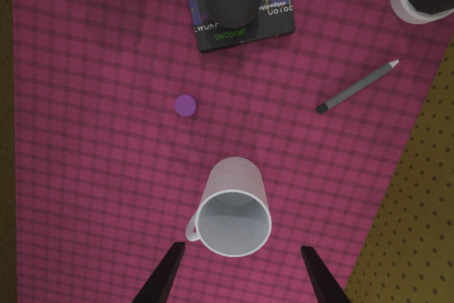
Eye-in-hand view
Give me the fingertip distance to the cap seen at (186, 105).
approximately 0.227 m
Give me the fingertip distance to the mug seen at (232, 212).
approximately 0.230 m
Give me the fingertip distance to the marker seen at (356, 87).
approximately 0.282 m
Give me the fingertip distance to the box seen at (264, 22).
approximately 0.264 m
